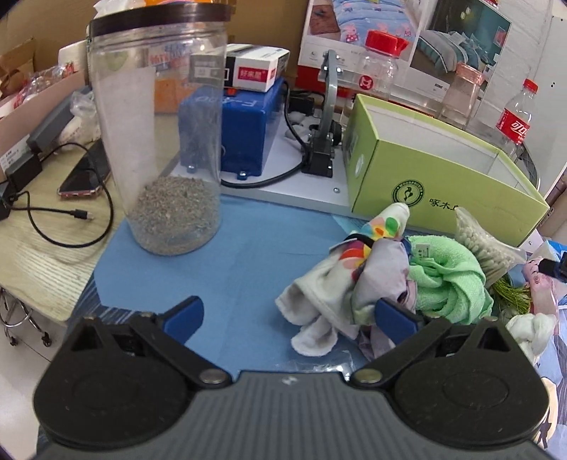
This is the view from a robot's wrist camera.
Input: How far away from the viewer does the phone at (85, 177) sit? Roughly is fine. Reply in plain English.
Output: I'd estimate 10 inches.
Input: Please report the distance between the lens and the blue machine at (241, 131). Roughly is fine. Reply in plain English.
Output: 10 inches, roughly.
Input: Order the green towel at (450, 279) and pixel (360, 184) by distance to the camera: which is closest? Reply in plain English.
Output: the green towel at (450, 279)
Input: Check whether the distance from the camera to the open green box at (436, 184) is below 7 inches. True or false?
Output: False
Input: depth of the blue mat at (227, 262)
Roughly is fine. Reply in plain English.
Output: About 9 inches.
Input: Pixel (241, 445): more than 3 inches from the lens or not? True or false?
Output: False
Input: Depth-wise, pixel (137, 308) or pixel (383, 420): which comes first? Reply in plain English.
Output: I'd say pixel (383, 420).
